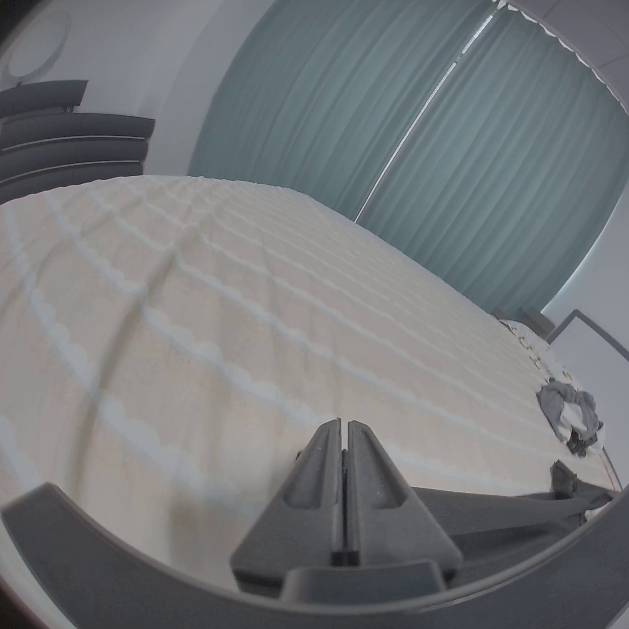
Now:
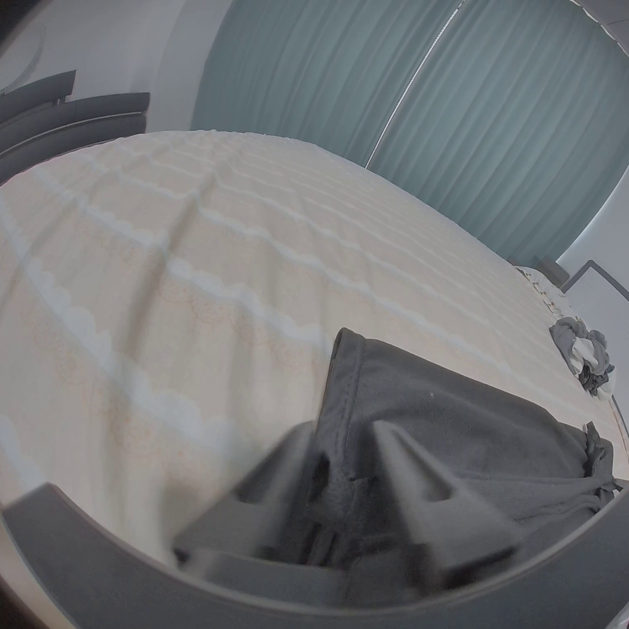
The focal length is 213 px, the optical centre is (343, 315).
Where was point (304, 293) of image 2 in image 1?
[254, 443]
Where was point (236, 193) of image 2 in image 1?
[197, 277]
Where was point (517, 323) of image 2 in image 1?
[504, 402]
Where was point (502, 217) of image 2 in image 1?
[488, 270]
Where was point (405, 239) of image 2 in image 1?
[388, 321]
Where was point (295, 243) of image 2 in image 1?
[252, 359]
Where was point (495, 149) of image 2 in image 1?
[484, 202]
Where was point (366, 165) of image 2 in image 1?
[356, 219]
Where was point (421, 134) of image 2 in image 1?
[413, 187]
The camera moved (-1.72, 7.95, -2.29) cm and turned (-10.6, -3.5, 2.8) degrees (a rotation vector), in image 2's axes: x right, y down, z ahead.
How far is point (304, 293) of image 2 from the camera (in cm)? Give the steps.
Same point in image 1: (254, 443)
Lens distortion: too large to triangulate
Depth by eye: about 16.1 cm
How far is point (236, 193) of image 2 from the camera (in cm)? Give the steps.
Same point in image 1: (197, 277)
Lens distortion: too large to triangulate
Depth by eye: about 22.4 cm
